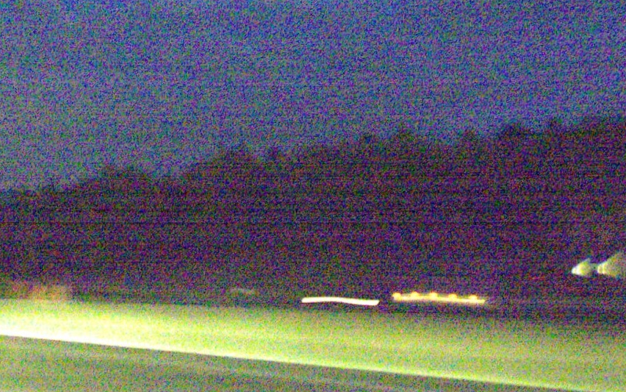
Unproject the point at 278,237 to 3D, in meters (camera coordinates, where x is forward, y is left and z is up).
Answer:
(45.41, 2.22, -2.51)

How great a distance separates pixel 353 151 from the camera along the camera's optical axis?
45.9 meters

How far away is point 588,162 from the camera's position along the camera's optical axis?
3578 cm

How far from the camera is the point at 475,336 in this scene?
9.77m

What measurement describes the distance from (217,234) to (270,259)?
4.81m

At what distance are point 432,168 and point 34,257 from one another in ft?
110

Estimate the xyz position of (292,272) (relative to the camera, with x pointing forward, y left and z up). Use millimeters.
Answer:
(42418, 1248, -4315)

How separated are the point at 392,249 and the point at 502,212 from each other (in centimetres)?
610

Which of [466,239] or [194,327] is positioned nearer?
[194,327]

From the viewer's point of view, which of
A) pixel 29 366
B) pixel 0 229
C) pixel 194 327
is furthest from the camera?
pixel 0 229

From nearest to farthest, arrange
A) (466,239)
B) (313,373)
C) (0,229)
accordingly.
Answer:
(313,373) → (466,239) → (0,229)

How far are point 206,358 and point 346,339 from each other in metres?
2.53

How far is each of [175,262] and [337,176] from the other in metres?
13.7

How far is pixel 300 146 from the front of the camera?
1866 inches

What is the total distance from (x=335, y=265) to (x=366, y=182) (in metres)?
4.91

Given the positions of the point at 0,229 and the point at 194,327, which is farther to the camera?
the point at 0,229

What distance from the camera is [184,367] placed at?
10.8 metres

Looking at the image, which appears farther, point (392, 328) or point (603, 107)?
point (603, 107)

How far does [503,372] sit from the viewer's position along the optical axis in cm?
934

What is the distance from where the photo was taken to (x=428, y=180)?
134 ft

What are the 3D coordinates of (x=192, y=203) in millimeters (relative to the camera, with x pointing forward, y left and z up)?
(51518, 8533, -501)

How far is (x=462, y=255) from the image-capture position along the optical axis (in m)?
37.5

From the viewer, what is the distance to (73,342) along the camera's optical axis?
48.4 feet
